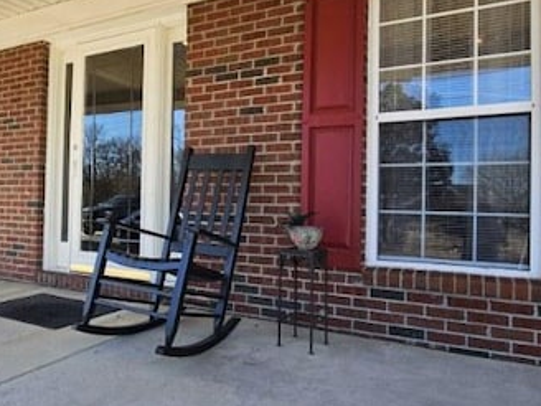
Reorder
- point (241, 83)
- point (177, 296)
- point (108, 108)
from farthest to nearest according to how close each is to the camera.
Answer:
point (108, 108) → point (241, 83) → point (177, 296)

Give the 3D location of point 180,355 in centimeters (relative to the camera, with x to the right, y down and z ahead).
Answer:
(-42, 71, 236)

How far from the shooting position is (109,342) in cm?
265

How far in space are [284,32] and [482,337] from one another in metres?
2.07

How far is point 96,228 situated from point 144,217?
23.2 inches

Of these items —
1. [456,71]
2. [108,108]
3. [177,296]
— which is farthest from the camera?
[108,108]

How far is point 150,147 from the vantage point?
12.4 feet

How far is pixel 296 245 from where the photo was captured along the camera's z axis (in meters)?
2.76

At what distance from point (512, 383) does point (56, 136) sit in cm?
374

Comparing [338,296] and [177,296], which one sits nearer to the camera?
[177,296]

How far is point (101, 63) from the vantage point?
413 centimetres

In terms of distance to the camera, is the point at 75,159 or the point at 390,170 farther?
the point at 75,159

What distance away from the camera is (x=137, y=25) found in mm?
3880

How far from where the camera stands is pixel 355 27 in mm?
2977

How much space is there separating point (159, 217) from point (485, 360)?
7.54ft

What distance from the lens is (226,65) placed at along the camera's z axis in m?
3.38

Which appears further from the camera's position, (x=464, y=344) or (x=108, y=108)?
(x=108, y=108)

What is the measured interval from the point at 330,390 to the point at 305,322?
3.17 ft

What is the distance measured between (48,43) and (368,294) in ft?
11.1

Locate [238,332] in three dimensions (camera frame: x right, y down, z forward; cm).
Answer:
(-19, 74, 292)

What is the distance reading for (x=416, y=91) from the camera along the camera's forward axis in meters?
2.89

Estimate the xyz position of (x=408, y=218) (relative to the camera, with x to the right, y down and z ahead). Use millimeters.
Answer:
(754, 86, 2909)

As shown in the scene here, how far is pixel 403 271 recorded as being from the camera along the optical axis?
2835mm
